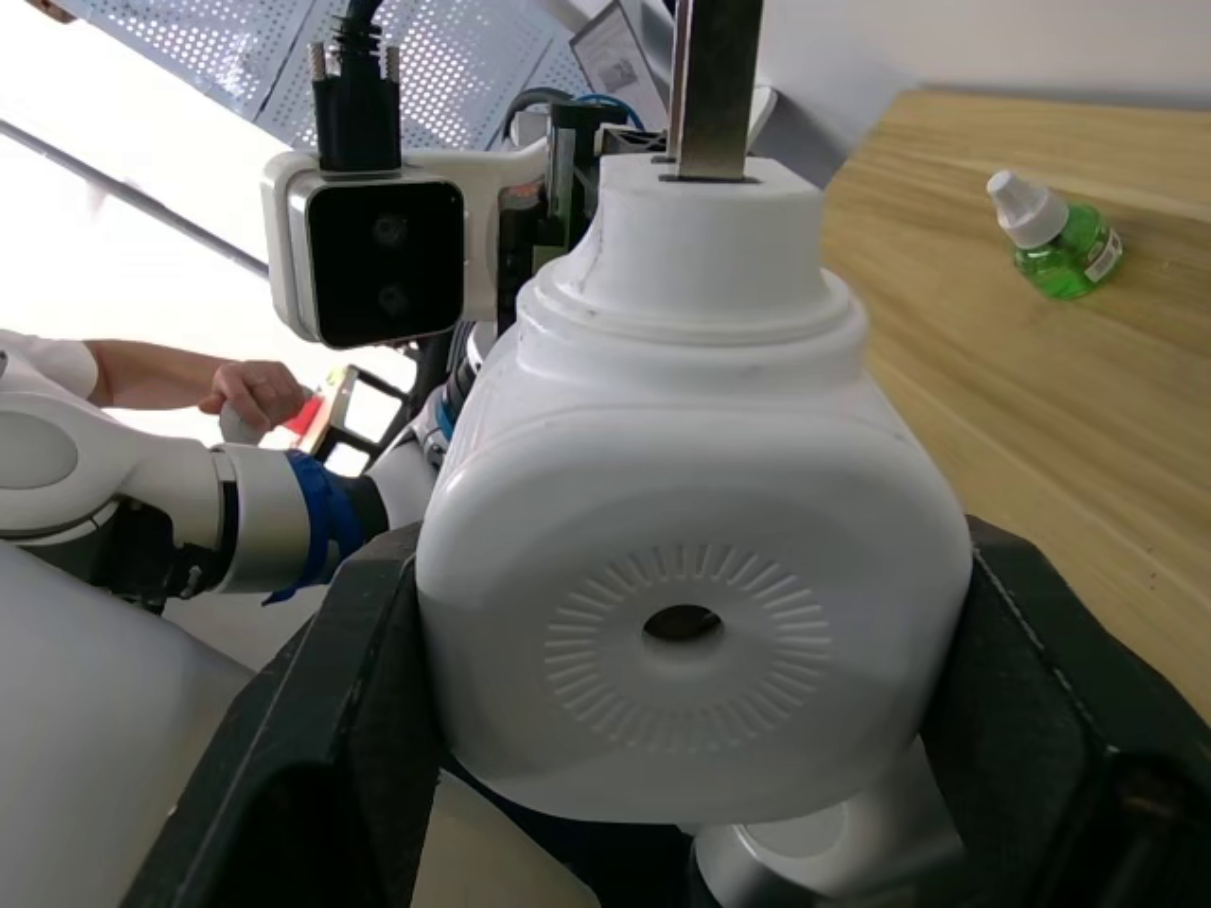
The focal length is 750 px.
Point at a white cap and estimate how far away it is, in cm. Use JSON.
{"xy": [1032, 212], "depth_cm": 37.4}
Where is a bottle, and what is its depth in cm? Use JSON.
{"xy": [1070, 250], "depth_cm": 38.4}
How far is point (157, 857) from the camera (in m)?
0.055
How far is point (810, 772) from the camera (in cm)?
8.4
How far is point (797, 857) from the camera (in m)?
0.375
